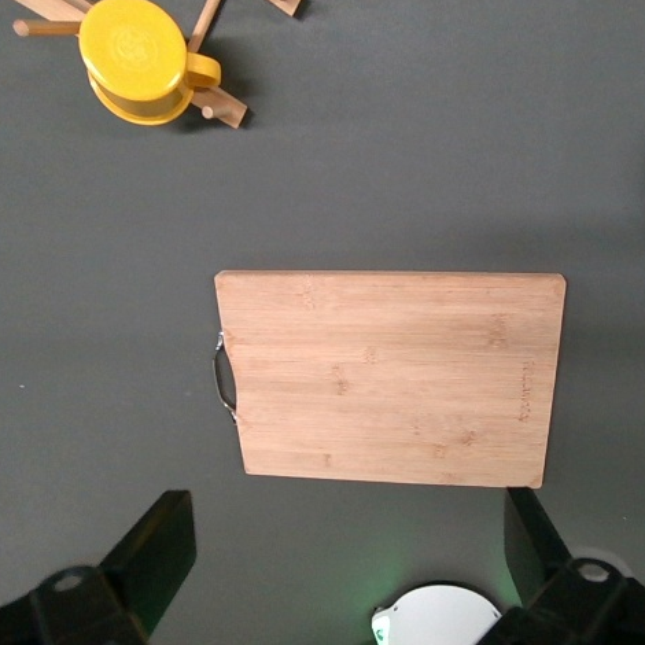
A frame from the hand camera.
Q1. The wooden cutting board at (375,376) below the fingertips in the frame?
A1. no

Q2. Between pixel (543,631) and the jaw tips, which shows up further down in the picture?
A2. pixel (543,631)

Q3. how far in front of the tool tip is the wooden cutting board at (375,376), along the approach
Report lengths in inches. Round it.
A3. approx. 15 in

